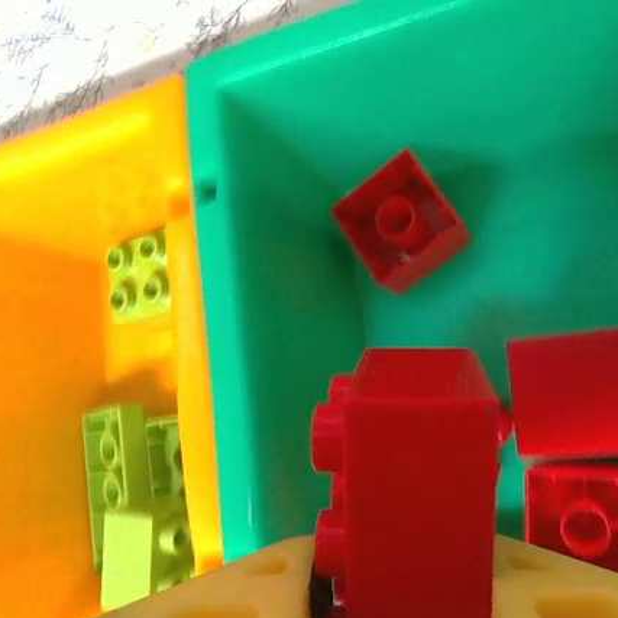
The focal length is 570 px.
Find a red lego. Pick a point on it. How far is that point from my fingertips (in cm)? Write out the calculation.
Where the fingertips would meet: pixel (397, 562), depth ≈ 9.3 cm
Red lego: pixel (397, 220), depth ≈ 17.9 cm
Ahead = object depth - fingertip depth = 17.9 - 9.3 = 8.6 cm
Right of the fingertips ≈ 0.1 cm
Down from the fingertips ≈ -7.5 cm
Straight-line distance = sqrt(ahead^2 + right^2 + down^2) = sqrt(8.6^2 + 0.1^2 + (-7.5)^2) = 11.4 cm
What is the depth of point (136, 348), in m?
0.236
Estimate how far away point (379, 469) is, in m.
0.064
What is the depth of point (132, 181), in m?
0.173
